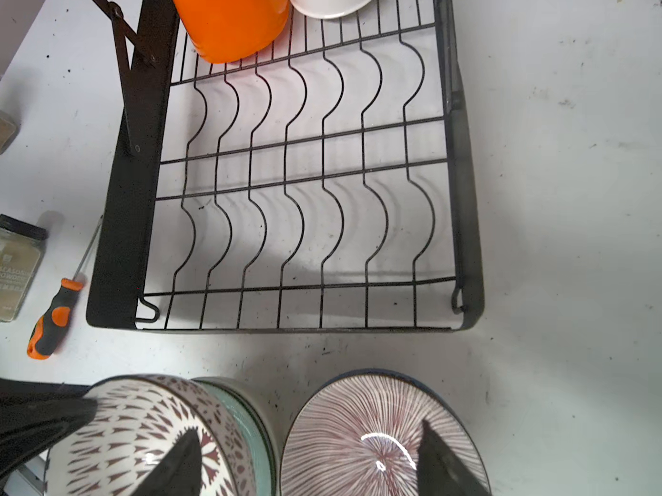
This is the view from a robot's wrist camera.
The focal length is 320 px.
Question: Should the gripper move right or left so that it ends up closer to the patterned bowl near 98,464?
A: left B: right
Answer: A

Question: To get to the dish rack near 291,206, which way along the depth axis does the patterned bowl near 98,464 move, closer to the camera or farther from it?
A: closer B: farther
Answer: B

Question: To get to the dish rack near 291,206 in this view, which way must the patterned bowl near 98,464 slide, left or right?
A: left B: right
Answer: B

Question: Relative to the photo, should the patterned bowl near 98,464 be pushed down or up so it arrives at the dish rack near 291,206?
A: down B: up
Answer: B

